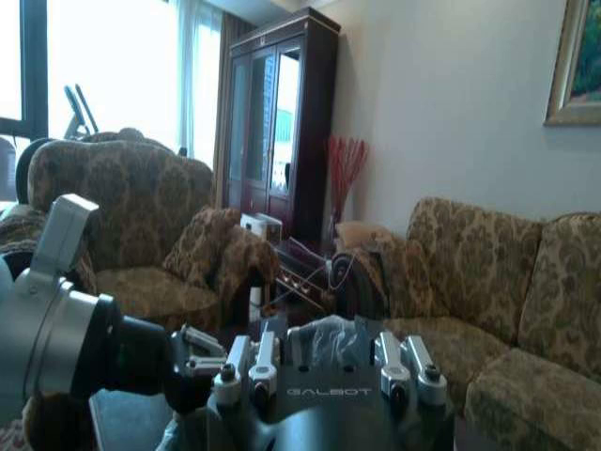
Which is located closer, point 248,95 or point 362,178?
point 362,178

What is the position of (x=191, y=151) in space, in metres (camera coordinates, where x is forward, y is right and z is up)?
(3.931, -1.455, 0.765)

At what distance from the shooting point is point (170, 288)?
150.8cm

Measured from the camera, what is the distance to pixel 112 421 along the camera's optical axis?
2.255 feet

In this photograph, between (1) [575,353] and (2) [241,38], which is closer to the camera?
(1) [575,353]

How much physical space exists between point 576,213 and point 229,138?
140.31 inches

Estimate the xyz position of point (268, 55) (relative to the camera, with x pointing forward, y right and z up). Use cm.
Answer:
(333.2, -39.1, 143.4)

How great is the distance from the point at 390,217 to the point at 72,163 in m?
2.215

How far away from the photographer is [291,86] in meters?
3.048

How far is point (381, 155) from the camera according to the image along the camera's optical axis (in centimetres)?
268.2

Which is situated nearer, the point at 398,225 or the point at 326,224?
the point at 398,225

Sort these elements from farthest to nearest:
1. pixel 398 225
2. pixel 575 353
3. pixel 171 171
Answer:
pixel 398 225, pixel 171 171, pixel 575 353

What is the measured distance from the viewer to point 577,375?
1369 millimetres

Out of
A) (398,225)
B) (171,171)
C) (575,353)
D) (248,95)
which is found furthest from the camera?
(248,95)

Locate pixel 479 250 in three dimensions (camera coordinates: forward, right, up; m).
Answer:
(1.781, 1.029, -0.086)

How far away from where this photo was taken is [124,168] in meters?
1.774

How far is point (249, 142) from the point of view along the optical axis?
367.5 centimetres

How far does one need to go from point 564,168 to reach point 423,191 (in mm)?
854

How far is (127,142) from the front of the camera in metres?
1.837

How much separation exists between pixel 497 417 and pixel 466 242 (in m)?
0.886

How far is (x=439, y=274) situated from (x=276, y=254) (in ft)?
3.365

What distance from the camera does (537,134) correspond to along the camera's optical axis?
1.840 meters

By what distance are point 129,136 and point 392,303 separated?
5.888ft
